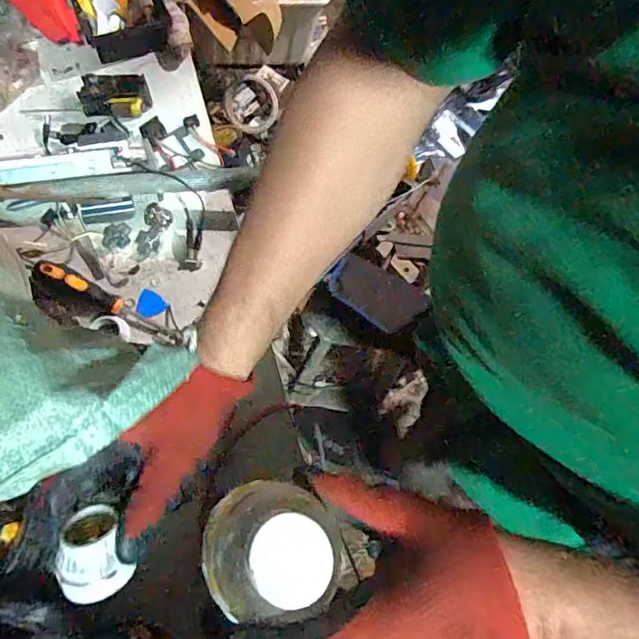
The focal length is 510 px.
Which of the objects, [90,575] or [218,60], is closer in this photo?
[90,575]

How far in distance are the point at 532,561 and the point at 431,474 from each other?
8.55 inches

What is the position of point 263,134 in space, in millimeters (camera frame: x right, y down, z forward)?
(-174, -559, 1455)

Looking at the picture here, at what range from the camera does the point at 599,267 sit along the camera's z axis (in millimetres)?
264

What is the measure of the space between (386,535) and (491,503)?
22.4 cm

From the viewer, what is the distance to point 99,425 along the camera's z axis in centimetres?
27.9

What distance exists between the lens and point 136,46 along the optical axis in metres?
0.678

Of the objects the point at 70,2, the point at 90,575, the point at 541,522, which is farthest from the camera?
the point at 70,2

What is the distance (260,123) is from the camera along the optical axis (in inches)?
57.61

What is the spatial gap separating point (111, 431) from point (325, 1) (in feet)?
4.770

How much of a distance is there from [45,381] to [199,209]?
0.373 meters

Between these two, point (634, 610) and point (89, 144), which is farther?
point (89, 144)

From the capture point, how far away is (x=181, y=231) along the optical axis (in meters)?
0.601

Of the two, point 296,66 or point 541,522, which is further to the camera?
point 296,66

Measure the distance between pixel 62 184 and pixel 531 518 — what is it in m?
0.580

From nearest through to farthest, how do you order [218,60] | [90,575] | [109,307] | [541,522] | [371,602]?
[371,602]
[90,575]
[541,522]
[109,307]
[218,60]

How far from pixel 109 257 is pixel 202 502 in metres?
0.356

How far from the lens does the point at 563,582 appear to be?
0.936ft

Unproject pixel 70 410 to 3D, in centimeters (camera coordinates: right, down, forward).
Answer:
(-14.0, 5.0, 27.4)

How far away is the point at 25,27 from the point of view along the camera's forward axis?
628 millimetres

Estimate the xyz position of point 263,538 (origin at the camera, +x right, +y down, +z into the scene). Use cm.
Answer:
(-2.9, 10.1, 25.1)

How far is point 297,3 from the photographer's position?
1386mm

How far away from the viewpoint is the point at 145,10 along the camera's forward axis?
66.6 centimetres
